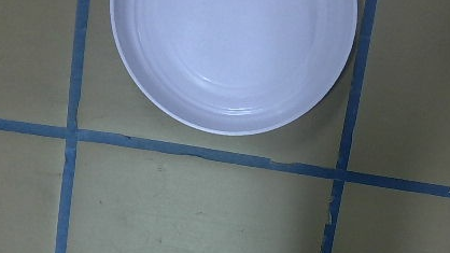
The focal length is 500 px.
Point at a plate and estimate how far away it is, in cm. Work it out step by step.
Position in the image: (235, 19)
Edges: (113, 31), (354, 31)
Size in pixels = 354 − 113 = 241 px
True size ≈ 20.0 cm
Distance = focal length × true size ÷ size in pixels = 500 × 20.0 ÷ 241 = 41.5 cm
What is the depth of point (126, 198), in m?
0.458
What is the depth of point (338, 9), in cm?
41.9
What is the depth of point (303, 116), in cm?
44.7
